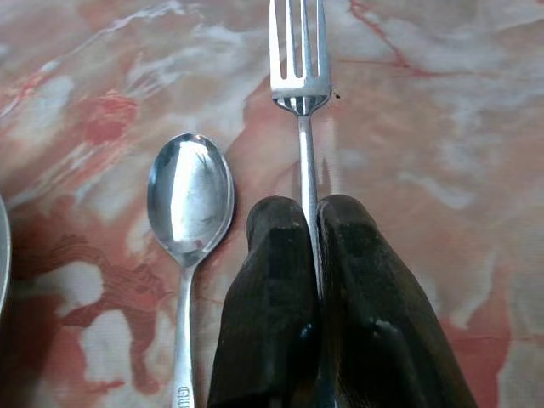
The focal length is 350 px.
The picture puts the spot at 452,91 at a depth of 166 mm.
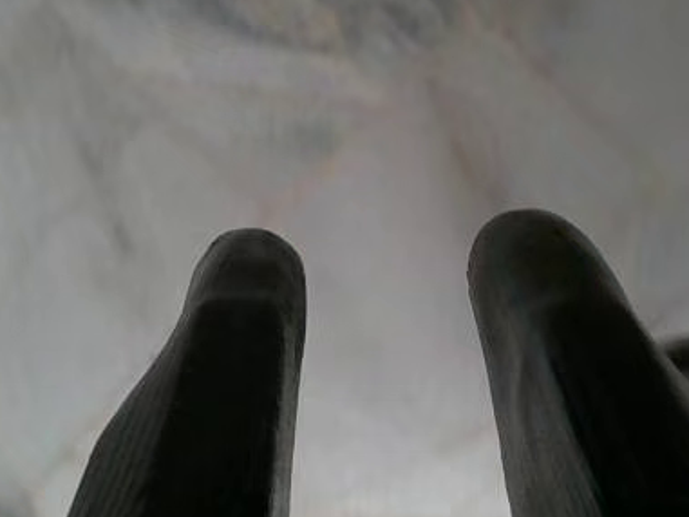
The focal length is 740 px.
The picture puts the spot at 140,87 at a depth of 700 mm.
